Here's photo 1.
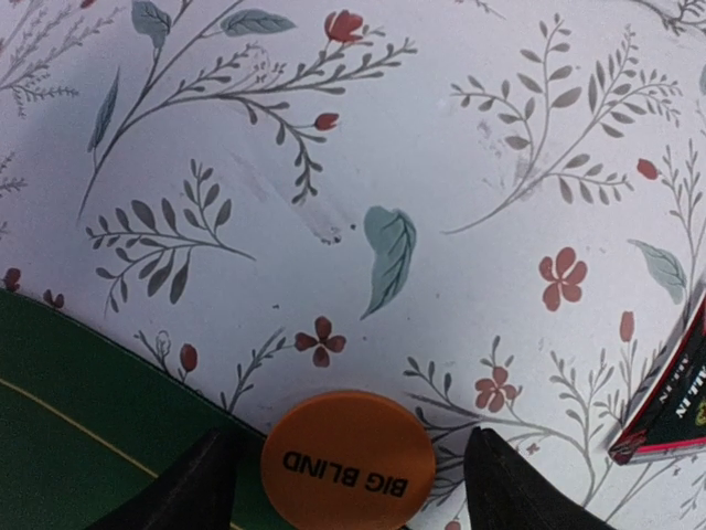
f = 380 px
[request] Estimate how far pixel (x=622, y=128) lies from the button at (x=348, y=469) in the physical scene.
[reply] The vector from the button at (x=348, y=469) to pixel (x=622, y=128) has a length of 0.129 meters.
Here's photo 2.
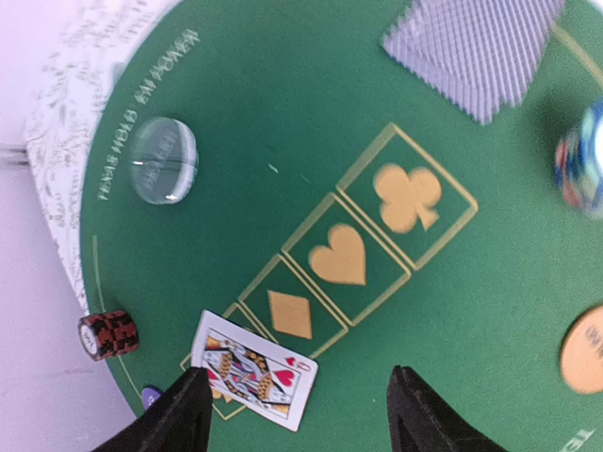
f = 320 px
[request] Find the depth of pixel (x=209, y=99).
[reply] From the lens, pixel (x=209, y=99) is about 0.189 meters away.
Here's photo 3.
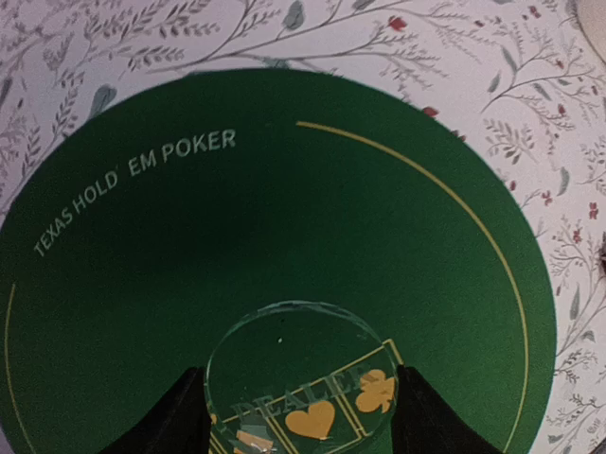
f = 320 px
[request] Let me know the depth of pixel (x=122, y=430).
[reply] From the look of it, pixel (x=122, y=430) is 0.171 meters from the camera.
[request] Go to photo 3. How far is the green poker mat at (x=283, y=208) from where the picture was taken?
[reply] The depth of the green poker mat at (x=283, y=208) is 0.186 meters.
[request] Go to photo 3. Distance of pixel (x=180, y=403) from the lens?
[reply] Pixel (x=180, y=403) appears at a camera distance of 0.070 meters.
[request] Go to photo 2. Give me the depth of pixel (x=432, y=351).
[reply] Pixel (x=432, y=351) lies at roughly 0.144 meters from the camera.
